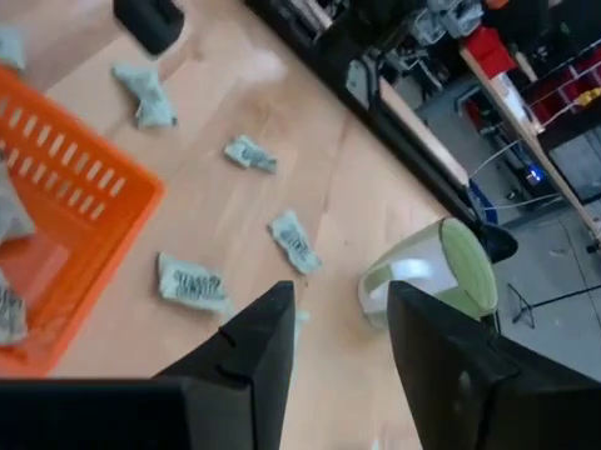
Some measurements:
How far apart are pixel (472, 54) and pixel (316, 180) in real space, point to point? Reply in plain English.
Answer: Just about 1.84 metres.
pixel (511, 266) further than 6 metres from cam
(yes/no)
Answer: no
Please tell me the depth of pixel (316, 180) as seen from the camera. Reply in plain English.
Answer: Maybe 0.43 metres.
